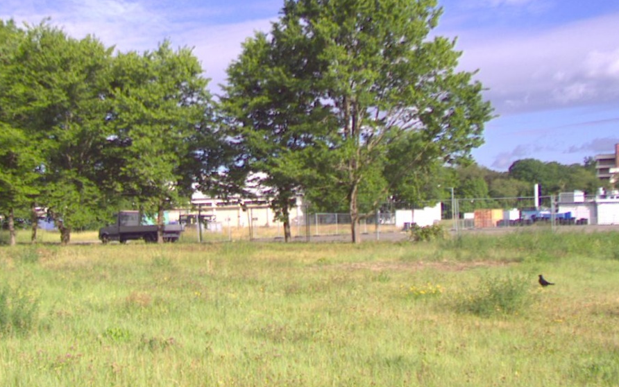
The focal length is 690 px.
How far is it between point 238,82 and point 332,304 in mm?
19554

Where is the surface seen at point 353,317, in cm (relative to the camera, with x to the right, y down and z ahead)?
(55, 160, 938)

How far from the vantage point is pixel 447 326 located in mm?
9358

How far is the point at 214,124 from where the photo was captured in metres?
34.0

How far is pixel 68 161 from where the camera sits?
35.4 m

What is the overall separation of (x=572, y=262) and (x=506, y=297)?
920 centimetres

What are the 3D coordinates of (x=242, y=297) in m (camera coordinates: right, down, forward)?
(-1.10, 1.65, 11.32)

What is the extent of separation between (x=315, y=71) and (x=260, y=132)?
4.47 m

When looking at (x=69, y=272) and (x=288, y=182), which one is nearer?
(x=69, y=272)

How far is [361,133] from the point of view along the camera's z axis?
102ft

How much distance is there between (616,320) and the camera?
9.64m

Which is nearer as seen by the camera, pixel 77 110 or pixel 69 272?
pixel 69 272

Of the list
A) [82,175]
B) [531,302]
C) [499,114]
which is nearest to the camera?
[531,302]

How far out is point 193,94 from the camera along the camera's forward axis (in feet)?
110

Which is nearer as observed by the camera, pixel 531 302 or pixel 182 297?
pixel 531 302

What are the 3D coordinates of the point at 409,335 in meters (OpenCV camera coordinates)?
(1.16, 1.65, 8.63)

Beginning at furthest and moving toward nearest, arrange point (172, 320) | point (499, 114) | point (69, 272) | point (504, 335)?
point (499, 114) > point (69, 272) > point (172, 320) > point (504, 335)

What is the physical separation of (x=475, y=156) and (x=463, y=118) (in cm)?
184

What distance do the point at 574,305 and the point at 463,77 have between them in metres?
17.3

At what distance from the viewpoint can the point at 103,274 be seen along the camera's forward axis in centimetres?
1515

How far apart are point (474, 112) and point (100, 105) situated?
15.9m

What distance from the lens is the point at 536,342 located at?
8355mm

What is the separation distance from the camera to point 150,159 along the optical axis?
31344mm
